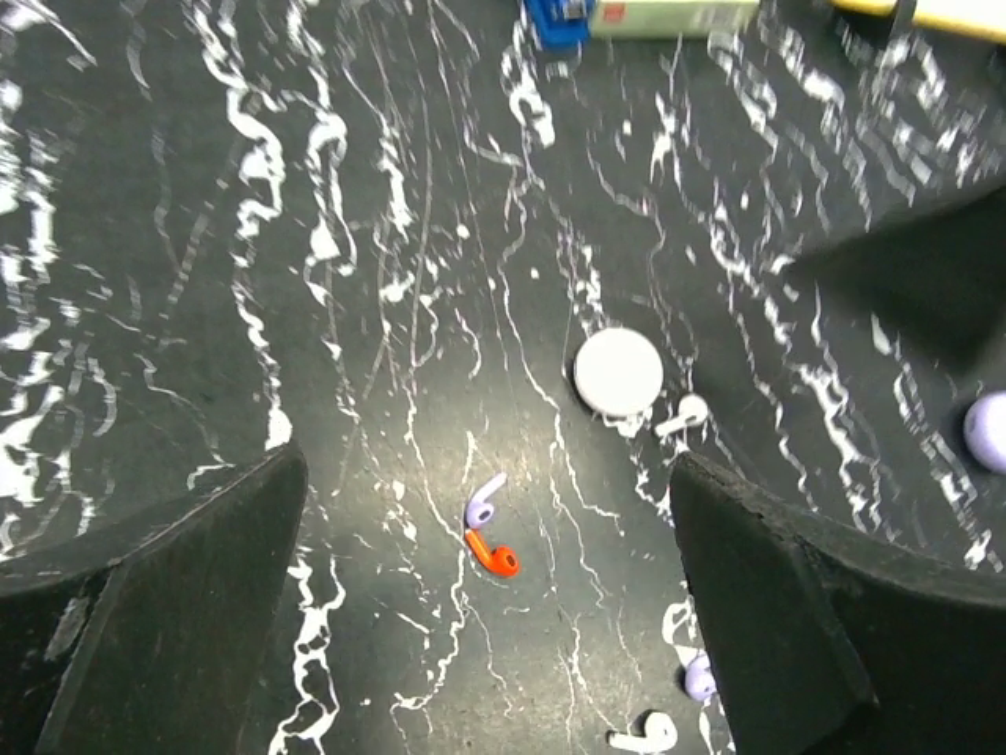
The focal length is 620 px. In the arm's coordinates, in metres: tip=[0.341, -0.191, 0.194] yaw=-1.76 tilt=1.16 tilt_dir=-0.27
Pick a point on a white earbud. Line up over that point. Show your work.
White earbud: at (693, 409)
Spot straight below the gripper: (426, 511)
Gap right in the picture ≈ 0.148 m
Gap up in the picture ≈ 0.059 m
Picture right, in the arm's axes = (cos(yaw), sin(yaw)) = (cos(-1.76), sin(-1.76)) = (-0.188, -0.982)
Picture up, in the arm's axes = (-sin(yaw), cos(yaw)) = (0.982, -0.188)
Move = gap right × picture right + gap up × picture up = 0.148 × (-0.188, -0.982) + 0.059 × (0.982, -0.188) = (0.030, -0.156) m
Target = tip + move = (0.341, -0.191) + (0.030, -0.156) = (0.371, -0.347) m
Distance to move = √(0.030² + (-0.156)²) = 0.159 m
Lined up before the move (within 0.02 m)? 0.159 ≥ 0.02, so no
